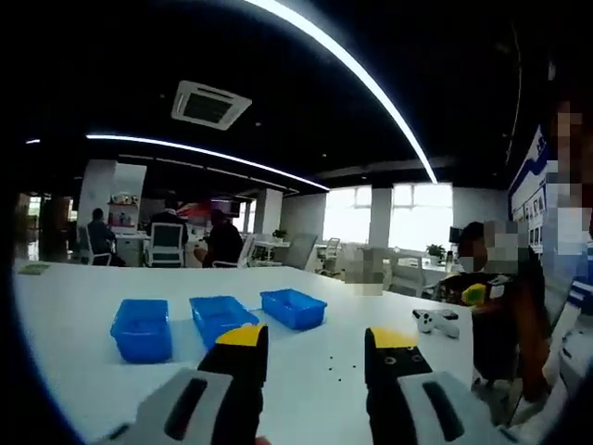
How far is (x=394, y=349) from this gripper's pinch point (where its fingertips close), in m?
0.06

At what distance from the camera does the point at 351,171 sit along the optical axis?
4.45 m

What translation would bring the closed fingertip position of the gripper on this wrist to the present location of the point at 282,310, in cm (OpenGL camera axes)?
(-7.2, -12.4, -35.0)

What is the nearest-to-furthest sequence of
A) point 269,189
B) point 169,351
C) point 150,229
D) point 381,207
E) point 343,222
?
point 169,351 < point 150,229 < point 381,207 < point 343,222 < point 269,189

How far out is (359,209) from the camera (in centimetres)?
525.0

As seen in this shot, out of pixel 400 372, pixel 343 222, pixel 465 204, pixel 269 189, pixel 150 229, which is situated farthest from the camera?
pixel 269 189

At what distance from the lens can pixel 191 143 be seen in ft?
9.42

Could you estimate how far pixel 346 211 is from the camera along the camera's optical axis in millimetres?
5495

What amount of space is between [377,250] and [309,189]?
114.88 inches

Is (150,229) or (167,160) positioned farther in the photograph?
(167,160)

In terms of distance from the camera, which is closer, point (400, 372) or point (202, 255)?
point (400, 372)

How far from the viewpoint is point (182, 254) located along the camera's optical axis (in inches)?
84.77

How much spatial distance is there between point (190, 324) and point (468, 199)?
16.957 ft

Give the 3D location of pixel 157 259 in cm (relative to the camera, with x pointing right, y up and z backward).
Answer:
(-192.2, -21.7, -189.0)

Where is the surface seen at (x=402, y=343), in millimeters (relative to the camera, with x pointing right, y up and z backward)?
(48, -53, -84)

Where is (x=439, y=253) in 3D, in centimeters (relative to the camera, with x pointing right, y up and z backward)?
(213.0, -19.6, -274.2)

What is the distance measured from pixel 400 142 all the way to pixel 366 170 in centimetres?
135.7

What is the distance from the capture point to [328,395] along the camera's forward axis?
22.6 centimetres

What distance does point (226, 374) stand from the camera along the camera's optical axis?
0.06 metres

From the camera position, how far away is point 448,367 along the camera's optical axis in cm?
25.9

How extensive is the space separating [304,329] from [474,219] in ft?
15.78

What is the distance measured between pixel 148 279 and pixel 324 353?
73.2cm

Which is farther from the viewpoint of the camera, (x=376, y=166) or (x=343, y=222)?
(x=343, y=222)

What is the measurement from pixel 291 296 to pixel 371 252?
4.39 metres

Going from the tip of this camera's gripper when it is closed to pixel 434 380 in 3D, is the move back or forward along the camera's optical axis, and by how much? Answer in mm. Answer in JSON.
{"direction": "back", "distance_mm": 75}

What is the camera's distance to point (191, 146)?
2.90 meters

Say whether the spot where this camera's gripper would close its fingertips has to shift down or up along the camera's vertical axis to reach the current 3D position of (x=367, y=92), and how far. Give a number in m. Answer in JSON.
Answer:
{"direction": "up", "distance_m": 1.835}
